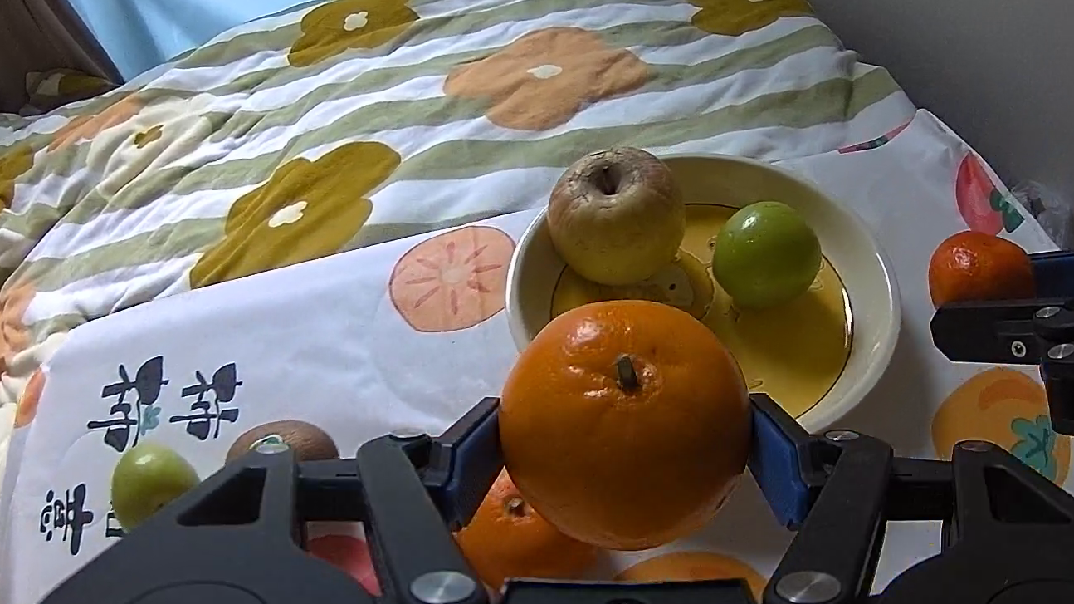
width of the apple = 7cm
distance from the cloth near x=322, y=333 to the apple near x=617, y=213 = 19cm
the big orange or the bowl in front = The big orange
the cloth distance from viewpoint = 33cm
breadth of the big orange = 5cm
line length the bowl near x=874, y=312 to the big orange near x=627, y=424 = 22cm
